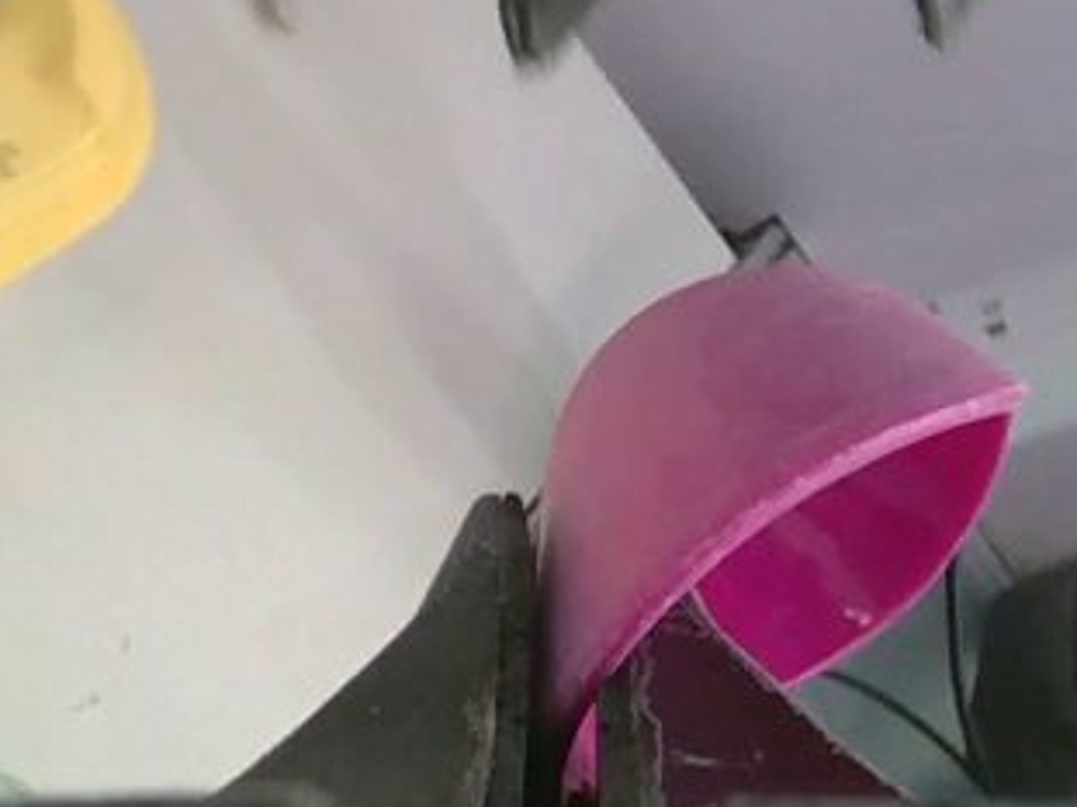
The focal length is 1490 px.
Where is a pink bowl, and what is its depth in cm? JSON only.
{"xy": [777, 455], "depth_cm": 10.6}
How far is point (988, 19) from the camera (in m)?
0.836
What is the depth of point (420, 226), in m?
0.697
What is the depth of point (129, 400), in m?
0.537
